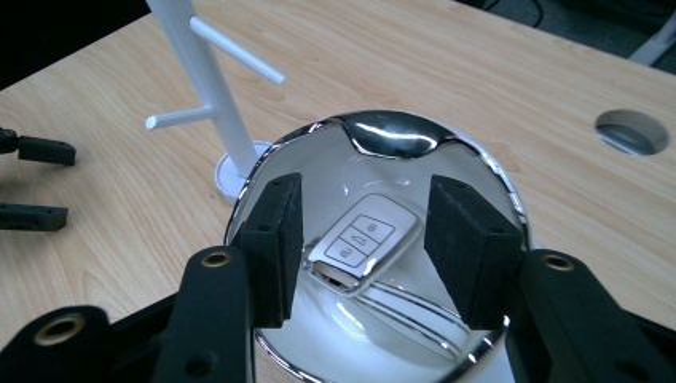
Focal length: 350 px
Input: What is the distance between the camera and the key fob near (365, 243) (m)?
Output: It's about 0.193 m away.
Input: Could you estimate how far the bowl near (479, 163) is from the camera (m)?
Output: 0.144 m.
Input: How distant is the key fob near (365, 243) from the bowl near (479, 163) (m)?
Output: My estimate is 0.077 m.
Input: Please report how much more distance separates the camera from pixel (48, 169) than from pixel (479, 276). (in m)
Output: Something like 0.248 m.
